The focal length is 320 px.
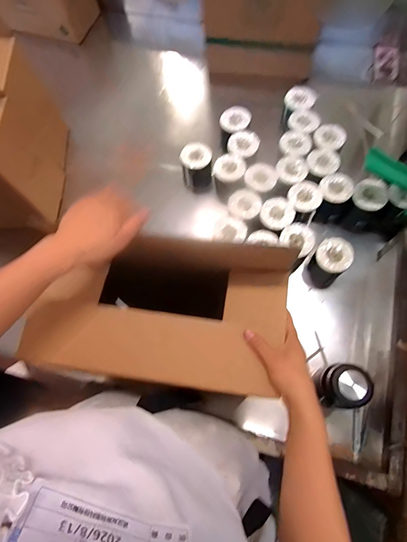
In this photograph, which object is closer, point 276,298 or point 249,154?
point 276,298

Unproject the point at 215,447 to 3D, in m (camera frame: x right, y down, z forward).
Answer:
(0.018, 0.260, 0.472)

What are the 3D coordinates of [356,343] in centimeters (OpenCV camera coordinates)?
(44.0, 21.0, 92.3)

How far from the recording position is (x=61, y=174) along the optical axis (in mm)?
1048

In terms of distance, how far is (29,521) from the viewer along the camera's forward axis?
0.209 m

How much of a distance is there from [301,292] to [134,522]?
3.062 feet

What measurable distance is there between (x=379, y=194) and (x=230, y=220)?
1.325ft

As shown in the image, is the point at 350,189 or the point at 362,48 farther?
the point at 362,48

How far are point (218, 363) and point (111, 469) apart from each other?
0.236 meters

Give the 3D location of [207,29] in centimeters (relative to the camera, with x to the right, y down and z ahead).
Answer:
(1.5, -82.9, 109.7)

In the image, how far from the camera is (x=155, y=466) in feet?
0.966

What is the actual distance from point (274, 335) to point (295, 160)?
2.083ft

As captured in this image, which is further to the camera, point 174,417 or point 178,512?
point 174,417

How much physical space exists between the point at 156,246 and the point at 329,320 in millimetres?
710

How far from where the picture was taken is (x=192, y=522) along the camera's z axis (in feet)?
0.860

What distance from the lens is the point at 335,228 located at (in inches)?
41.15

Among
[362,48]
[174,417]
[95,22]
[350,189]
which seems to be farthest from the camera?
[95,22]

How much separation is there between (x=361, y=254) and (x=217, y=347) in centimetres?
71.3

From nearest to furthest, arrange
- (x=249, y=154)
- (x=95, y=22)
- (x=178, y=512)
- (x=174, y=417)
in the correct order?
(x=178, y=512) → (x=174, y=417) → (x=249, y=154) → (x=95, y=22)

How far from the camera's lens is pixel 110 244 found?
1.389 ft

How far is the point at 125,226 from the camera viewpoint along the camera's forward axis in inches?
17.04

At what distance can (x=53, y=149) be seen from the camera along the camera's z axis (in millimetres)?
982

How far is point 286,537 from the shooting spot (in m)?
0.371
